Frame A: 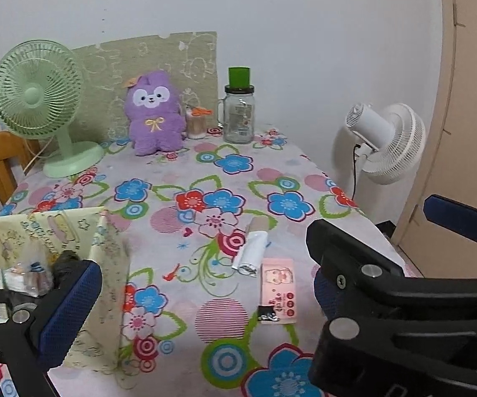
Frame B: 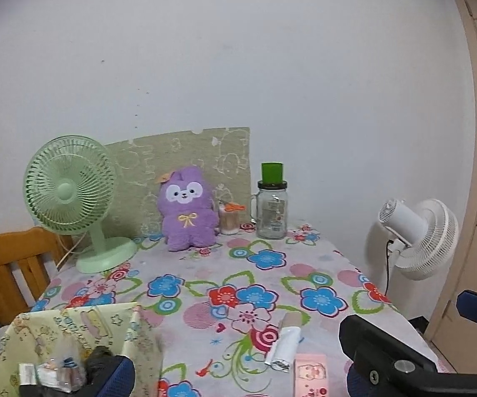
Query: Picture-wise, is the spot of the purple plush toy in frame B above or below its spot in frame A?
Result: below
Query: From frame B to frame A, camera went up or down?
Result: down
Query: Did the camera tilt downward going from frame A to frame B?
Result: no
